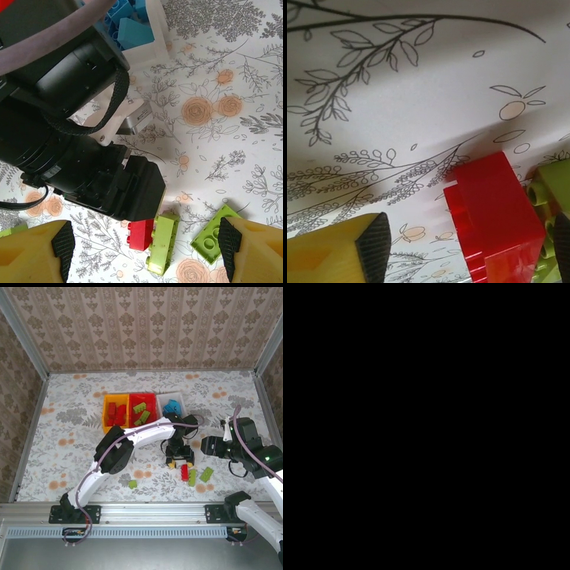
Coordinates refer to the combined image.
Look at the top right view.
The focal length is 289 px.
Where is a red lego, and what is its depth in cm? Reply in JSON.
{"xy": [497, 227], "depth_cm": 8.4}
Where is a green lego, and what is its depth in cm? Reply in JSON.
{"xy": [563, 190], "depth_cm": 11.3}
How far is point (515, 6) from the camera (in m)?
0.06
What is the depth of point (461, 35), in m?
0.06
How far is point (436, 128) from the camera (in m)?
0.08
